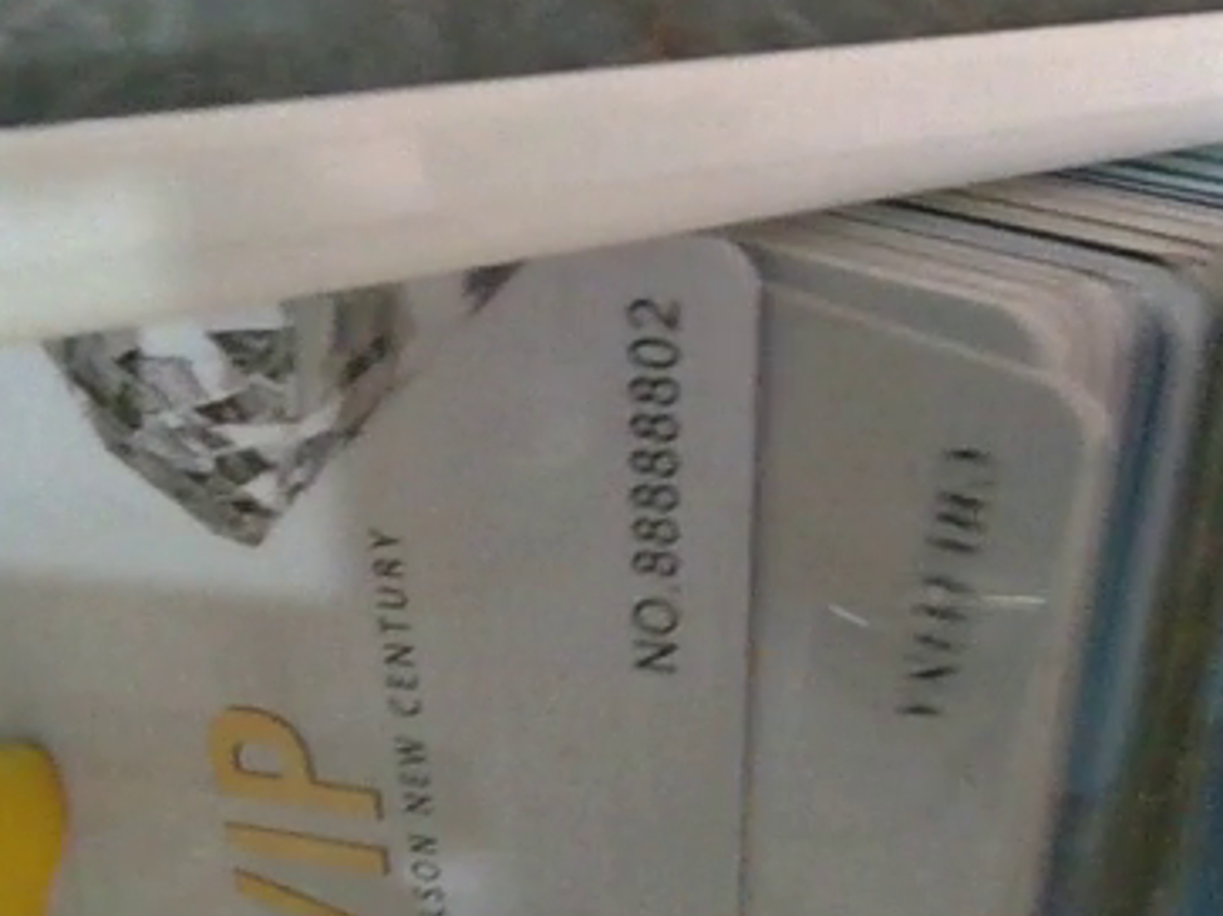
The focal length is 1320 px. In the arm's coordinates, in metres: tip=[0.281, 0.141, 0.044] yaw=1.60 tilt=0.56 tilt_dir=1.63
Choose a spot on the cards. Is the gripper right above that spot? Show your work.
Cards: at (978, 628)
Going straight down, the gripper lands at: (726, 804)
Error right in the image ≈ 0.004 m
Error up in the image ≈ 0.027 m
Image right, in the arm's axes = (cos(yaw), sin(yaw)) = (cos(1.60), sin(1.60)) = (-0.029, 1.000)
Image up, in the arm's axes = (-sin(yaw), cos(yaw)) = (-1.000, -0.029)
Move = error right · image right + error up · image up = 0.004 · (-0.029, 1.000) + 0.027 · (-1.000, -0.029) = (-0.027, 0.003) m
Target = tip + move = (0.281, 0.141) + (-0.027, 0.003) = (0.254, 0.144) m
Length of the move = √((-0.027)² + 0.003²) = 0.027 m
Lined up (within 0.02 m)? 0.027 ≥ 0.02, so no
